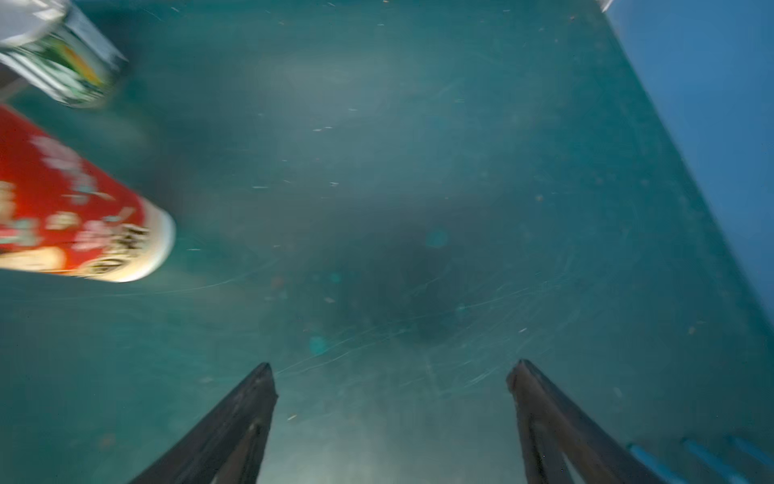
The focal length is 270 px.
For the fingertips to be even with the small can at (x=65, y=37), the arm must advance 8.5 inches.
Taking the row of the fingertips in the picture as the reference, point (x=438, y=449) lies below it.
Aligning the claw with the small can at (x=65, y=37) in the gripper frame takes 11.1 inches to the left and 4.9 inches up.
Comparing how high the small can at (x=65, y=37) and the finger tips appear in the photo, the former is higher.
